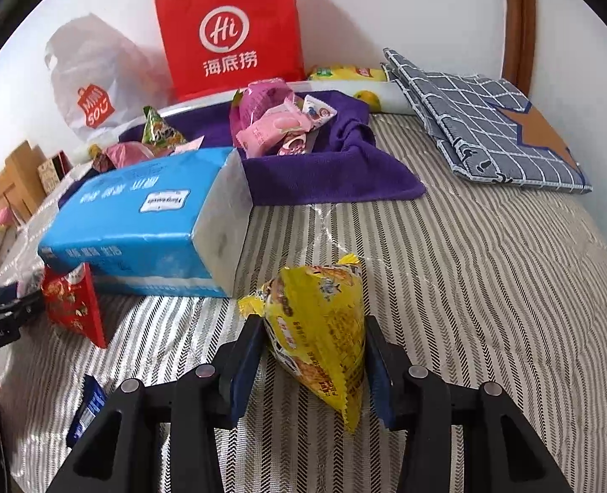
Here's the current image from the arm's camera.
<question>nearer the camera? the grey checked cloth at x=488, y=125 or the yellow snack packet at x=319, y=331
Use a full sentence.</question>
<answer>In the depth comparison of the grey checked cloth at x=488, y=125 and the yellow snack packet at x=319, y=331, the closer one is the yellow snack packet.</answer>
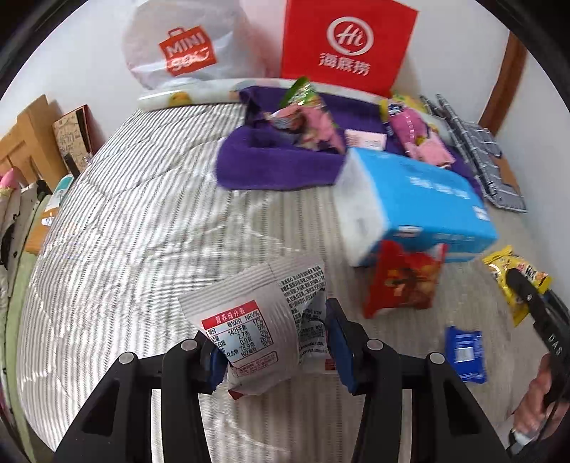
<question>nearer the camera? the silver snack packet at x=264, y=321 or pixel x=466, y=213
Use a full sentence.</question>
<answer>In the depth comparison of the silver snack packet at x=264, y=321 and pixel x=466, y=213, the closer one is the silver snack packet at x=264, y=321.</answer>
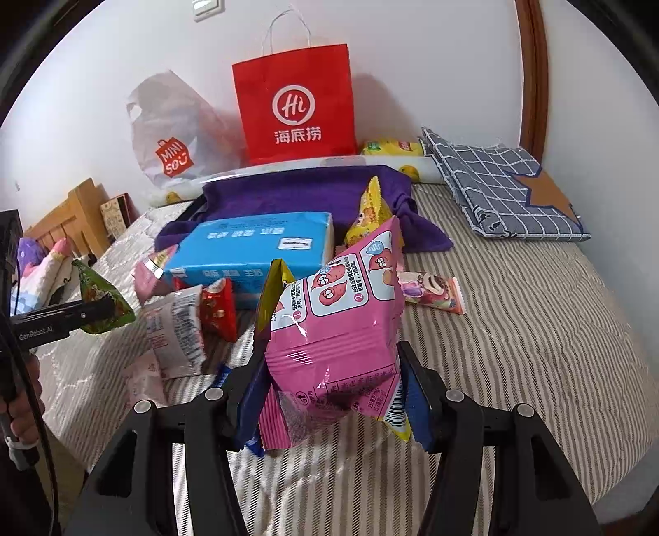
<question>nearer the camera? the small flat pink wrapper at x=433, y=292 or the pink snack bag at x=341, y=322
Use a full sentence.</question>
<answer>In the depth comparison of the small flat pink wrapper at x=433, y=292 and the pink snack bag at x=341, y=322, the closer one is the pink snack bag.</answer>
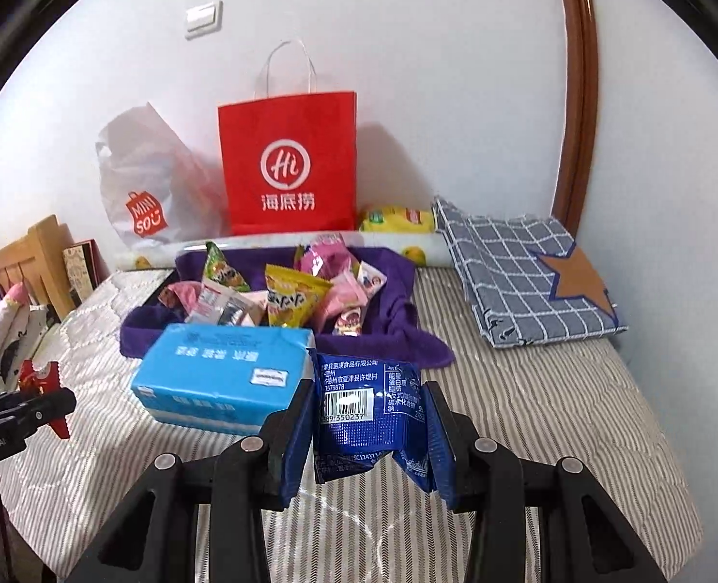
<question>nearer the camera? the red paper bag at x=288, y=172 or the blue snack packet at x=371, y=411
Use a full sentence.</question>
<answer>In the depth comparison of the red paper bag at x=288, y=172 and the blue snack packet at x=371, y=411, the closer one is the blue snack packet.</answer>
